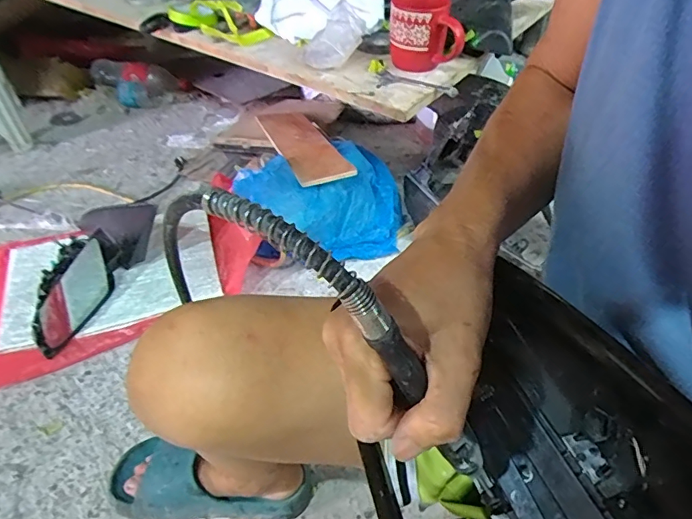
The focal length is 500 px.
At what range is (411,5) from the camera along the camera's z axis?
0.76 meters

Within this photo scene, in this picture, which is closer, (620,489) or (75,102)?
(620,489)

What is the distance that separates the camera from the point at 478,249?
10.07 inches

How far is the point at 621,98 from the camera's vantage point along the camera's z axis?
0.23 m

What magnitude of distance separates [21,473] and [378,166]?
86.9 centimetres

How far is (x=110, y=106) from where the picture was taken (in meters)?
1.55

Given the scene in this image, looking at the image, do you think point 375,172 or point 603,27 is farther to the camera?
point 375,172

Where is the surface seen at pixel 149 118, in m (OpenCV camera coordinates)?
(-0.600, -0.433, 1.520)

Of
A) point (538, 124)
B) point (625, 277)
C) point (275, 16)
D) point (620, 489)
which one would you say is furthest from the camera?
point (275, 16)

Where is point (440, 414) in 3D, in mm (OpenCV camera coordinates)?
(41, 67, 215)

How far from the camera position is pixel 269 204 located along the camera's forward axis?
92.5 cm

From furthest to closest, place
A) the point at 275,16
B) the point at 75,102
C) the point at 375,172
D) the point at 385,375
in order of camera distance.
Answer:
1. the point at 75,102
2. the point at 375,172
3. the point at 275,16
4. the point at 385,375

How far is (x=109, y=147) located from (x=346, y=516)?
3.843 ft

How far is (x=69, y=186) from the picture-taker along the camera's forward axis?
4.044 feet

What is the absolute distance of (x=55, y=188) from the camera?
122.4 cm

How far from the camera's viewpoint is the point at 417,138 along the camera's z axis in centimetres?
141.5

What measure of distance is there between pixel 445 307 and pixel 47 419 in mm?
786

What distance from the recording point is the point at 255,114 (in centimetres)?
139.8

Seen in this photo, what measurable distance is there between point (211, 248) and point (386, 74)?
506mm

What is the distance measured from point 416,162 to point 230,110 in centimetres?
58.7

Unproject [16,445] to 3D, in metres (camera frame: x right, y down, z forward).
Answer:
(-0.493, 0.278, 0.743)

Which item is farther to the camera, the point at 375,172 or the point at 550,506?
the point at 375,172

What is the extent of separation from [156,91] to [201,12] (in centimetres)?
72.1
